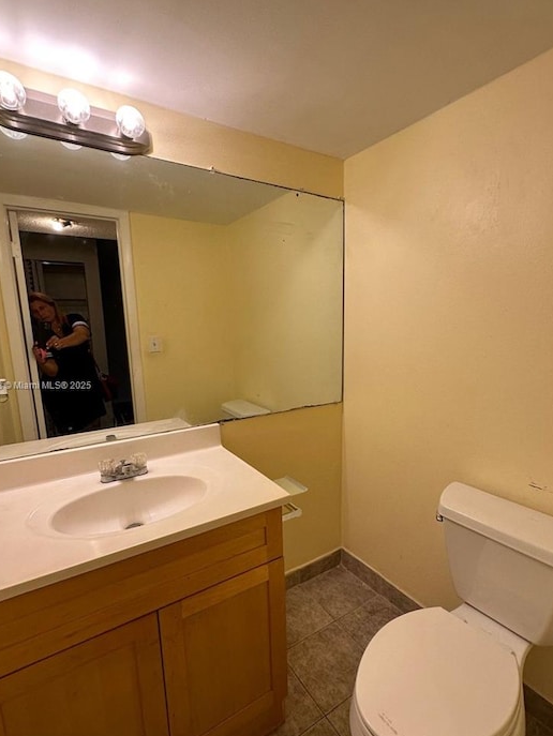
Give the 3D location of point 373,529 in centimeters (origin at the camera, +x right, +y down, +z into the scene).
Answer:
(48, 80, 180)

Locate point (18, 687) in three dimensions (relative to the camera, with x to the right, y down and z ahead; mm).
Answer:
(-532, 664, 780)

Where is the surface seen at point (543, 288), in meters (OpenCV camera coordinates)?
(0.80, -0.23, 1.10)

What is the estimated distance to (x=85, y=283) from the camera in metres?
1.33

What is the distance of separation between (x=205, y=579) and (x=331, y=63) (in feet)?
4.94

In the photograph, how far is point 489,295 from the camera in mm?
1241

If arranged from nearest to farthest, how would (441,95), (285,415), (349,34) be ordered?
1. (349,34)
2. (441,95)
3. (285,415)

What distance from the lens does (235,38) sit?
3.52 ft

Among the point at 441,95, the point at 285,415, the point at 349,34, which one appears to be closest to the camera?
the point at 349,34

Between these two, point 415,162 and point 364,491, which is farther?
point 364,491

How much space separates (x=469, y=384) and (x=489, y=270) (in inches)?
15.3

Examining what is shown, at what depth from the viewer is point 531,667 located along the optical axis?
1186 mm

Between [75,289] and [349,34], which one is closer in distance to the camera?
[349,34]

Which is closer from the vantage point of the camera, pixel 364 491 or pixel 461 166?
pixel 461 166

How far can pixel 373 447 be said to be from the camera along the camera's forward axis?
176 cm

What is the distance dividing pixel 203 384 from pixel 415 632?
44.7 inches

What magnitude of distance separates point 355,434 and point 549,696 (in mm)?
1146

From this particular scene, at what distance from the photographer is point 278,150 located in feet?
5.37

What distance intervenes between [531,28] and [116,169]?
127 centimetres

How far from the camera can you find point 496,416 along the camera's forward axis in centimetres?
124

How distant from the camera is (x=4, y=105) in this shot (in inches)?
43.7

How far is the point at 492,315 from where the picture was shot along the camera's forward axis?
1236mm

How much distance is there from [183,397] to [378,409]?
2.83 feet
